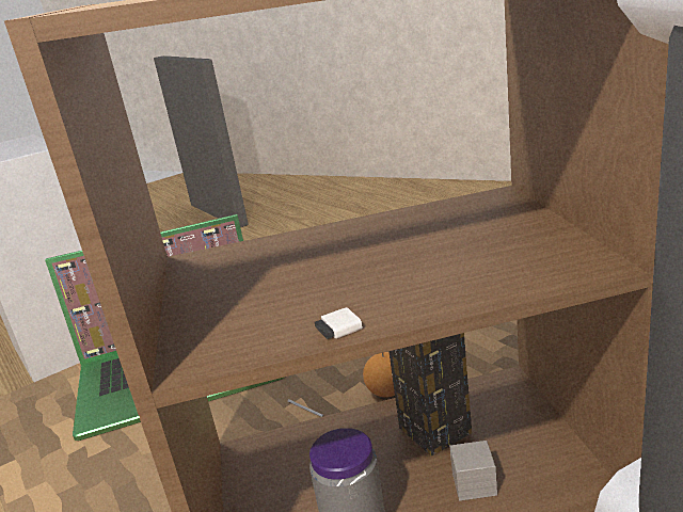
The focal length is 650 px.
Is the box at pixel [432, 392] more remote from the camera than the jar at pixel [346, 473]?
[A] No
[B] Yes
Answer:
[B]
Is the cube at pixel [473, 470] more remote from the camera than the plug at pixel [338, 323]?
[A] No
[B] Yes
Answer:
[B]
Is the surface at [18, 344] more remote from the camera than the surface at [237, 480]?
[A] Yes
[B] No
Answer:
[A]
Is the surface at [190, 294] more remote from the camera than the surface at [260, 417]?
[A] No
[B] Yes
Answer:
[A]
Is the surface at [530, 186] more remote from the camera than the surface at [110, 413]?
[A] No
[B] Yes
Answer:
[A]
How far is the surface at [282, 410] from me, looking through this camera?
[A] 2188 mm
[B] 477 mm
[C] 1021 mm
Answer:
[C]
